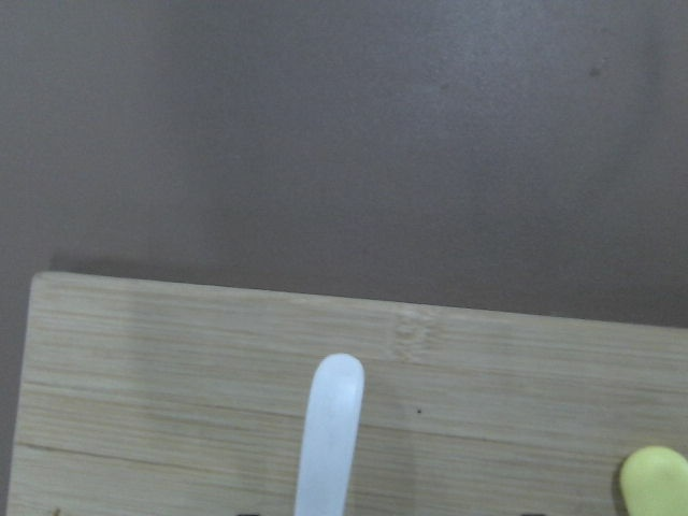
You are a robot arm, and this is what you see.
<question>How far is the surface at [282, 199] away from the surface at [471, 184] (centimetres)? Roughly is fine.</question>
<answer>7 centimetres</answer>
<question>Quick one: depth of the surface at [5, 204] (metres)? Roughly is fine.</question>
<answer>0.21 metres</answer>
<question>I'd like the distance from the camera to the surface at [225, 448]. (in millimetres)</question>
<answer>174 millimetres</answer>
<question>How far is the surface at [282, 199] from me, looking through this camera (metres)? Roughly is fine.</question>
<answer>0.20 metres</answer>
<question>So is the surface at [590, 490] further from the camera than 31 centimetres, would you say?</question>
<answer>No</answer>
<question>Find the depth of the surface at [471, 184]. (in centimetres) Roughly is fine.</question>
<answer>19 centimetres</answer>
